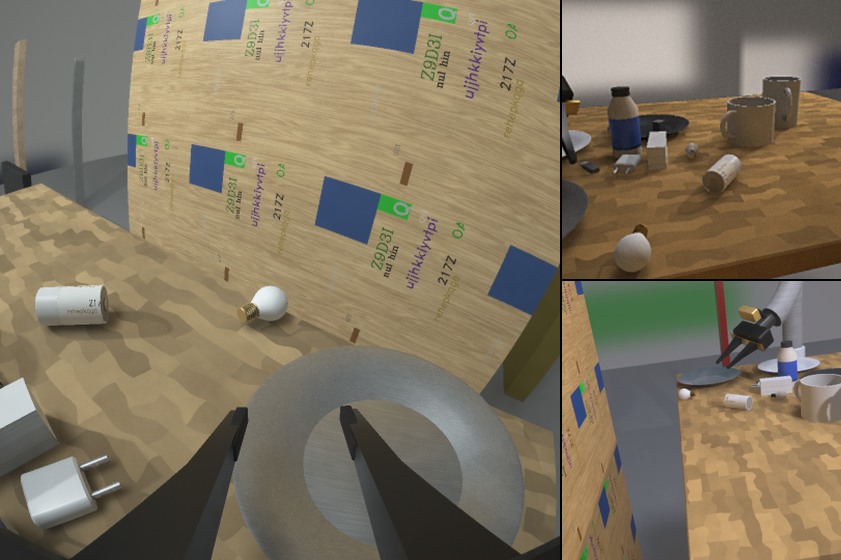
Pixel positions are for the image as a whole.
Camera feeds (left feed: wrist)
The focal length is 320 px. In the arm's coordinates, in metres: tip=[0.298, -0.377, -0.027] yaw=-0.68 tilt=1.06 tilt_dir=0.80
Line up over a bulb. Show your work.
Bulb: at (265, 305)
Going straight down, the gripper lands at: (280, 460)
Gap right in the image ~ -0.018 m
Gap up in the image ~ 0.132 m
Image right, in the arm's axes = (cos(yaw), sin(yaw)) = (cos(-0.68), sin(-0.68)) = (0.778, -0.629)
Image up, in the arm's axes = (-sin(yaw), cos(yaw)) = (0.629, 0.778)
Move = gap right * image right + gap up * image up = -0.018 * (0.778, -0.629) + 0.132 * (0.629, 0.778) = (0.069, 0.114) m
Target = tip + move = (0.298, -0.377) + (0.069, 0.114) = (0.367, -0.263) m
Distance to move = sqrt(0.069**2 + 0.114**2) = 0.133 m
Lined up before the move (within 0.02 m)? 0.133 >= 0.02, so no
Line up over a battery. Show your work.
Battery: at (72, 305)
Going straight down, the gripper lands at: (280, 460)
Gap right in the image ~ -0.174 m
Gap up in the image ~ 0.088 m
Image right, in the arm's axes = (cos(yaw), sin(yaw)) = (cos(-0.68), sin(-0.68)) = (0.778, -0.629)
Image up, in the arm's axes = (-sin(yaw), cos(yaw)) = (0.629, 0.778)
Move = gap right * image right + gap up * image up = -0.174 * (0.778, -0.629) + 0.088 * (0.629, 0.778) = (-0.080, 0.178) m
Target = tip + move = (0.298, -0.377) + (-0.080, 0.178) = (0.218, -0.199) m
Distance to move = sqrt((-0.080)**2 + 0.178**2) = 0.195 m
Lined up before the move (within 0.02 m)? 0.195 >= 0.02, so no
